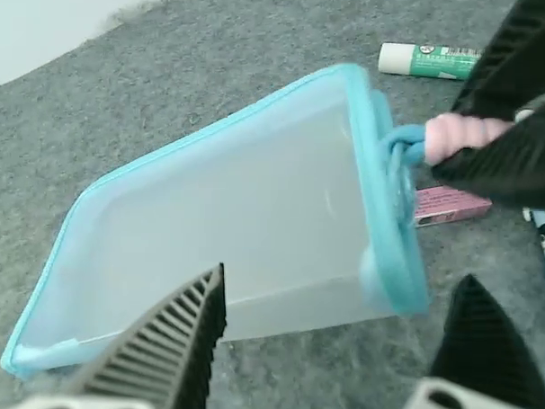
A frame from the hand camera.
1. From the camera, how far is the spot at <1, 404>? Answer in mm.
226 millimeters
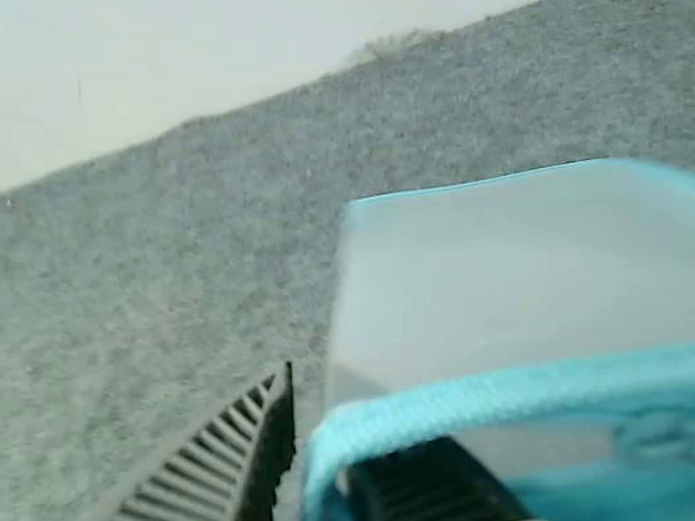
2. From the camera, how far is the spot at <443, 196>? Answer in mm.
313 millimeters
